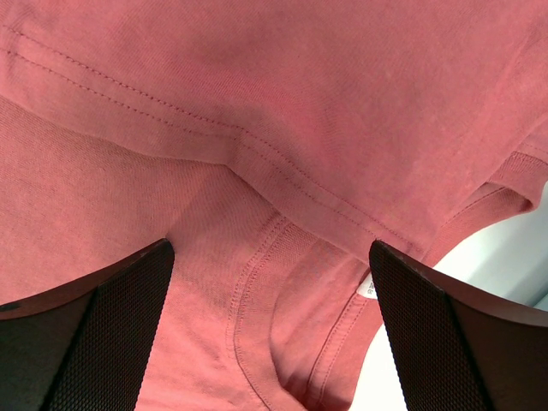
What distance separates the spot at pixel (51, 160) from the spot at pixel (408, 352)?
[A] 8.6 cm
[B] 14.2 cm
B
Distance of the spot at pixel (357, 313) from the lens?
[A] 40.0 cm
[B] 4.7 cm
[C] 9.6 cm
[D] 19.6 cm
D
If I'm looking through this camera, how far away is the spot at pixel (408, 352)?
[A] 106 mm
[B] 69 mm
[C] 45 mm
A
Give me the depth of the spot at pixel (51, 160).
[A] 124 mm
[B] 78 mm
A
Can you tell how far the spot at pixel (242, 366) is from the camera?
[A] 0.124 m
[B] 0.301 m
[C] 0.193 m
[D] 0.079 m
C
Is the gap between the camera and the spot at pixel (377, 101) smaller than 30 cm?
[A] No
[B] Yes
B
